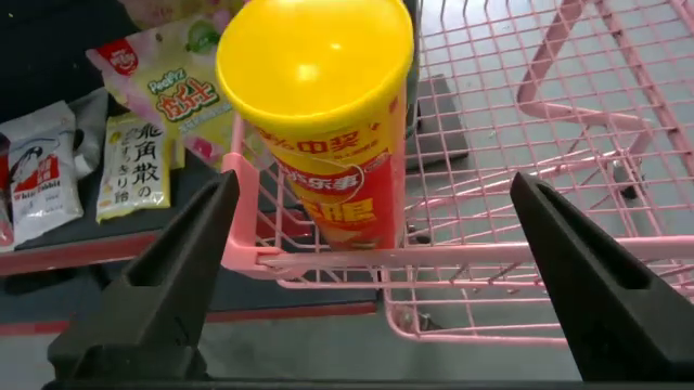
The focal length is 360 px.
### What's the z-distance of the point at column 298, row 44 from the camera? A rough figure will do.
~12 cm

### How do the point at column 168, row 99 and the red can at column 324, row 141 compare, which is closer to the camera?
the red can at column 324, row 141

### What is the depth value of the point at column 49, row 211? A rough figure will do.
~55 cm

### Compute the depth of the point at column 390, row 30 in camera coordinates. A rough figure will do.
~11 cm

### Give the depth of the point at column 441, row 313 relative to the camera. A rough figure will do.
~80 cm

